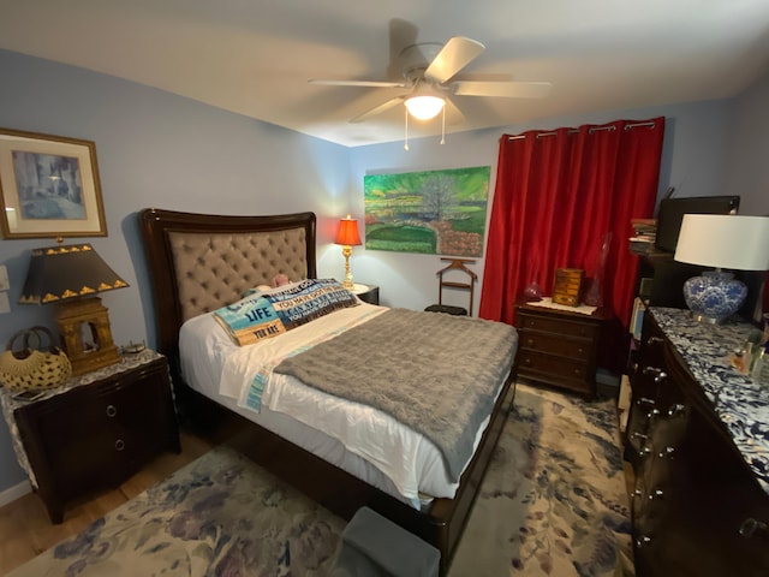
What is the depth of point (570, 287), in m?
2.75
